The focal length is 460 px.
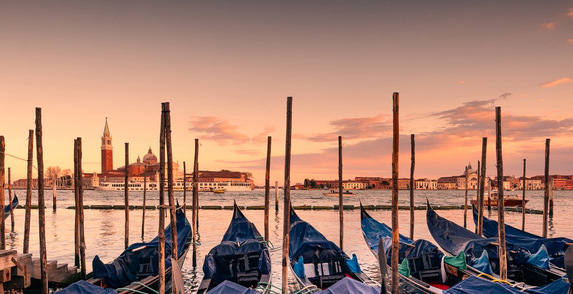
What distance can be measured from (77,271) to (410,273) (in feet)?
31.3

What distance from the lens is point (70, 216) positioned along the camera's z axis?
39.0m

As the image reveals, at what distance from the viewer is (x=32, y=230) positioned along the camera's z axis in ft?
93.7

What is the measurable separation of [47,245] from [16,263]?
14741mm

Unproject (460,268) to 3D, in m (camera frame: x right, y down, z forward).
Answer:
(4.34, 3.10, 12.16)

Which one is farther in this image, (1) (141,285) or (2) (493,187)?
(2) (493,187)

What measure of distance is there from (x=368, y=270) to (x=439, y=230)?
9.05 feet

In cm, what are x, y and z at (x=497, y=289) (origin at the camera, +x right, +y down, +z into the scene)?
(387, 265, 898)

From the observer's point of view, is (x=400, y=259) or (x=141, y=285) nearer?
(x=141, y=285)

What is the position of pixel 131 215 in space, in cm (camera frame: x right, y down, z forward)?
(-1431, 633, 4075)

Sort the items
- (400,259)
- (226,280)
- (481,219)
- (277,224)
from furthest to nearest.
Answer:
(277,224)
(481,219)
(400,259)
(226,280)

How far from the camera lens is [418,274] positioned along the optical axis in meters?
12.5

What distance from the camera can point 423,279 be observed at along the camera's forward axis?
12461mm

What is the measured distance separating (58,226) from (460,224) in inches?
1151

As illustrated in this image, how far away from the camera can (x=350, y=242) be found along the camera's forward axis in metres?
24.6

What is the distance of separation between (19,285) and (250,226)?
7.86 meters

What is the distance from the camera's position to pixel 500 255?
1199cm

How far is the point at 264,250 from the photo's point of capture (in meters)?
11.8

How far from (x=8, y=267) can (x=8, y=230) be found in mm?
23196

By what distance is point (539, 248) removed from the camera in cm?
1451

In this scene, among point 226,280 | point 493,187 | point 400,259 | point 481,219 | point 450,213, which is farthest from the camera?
point 493,187

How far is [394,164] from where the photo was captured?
35.5 feet
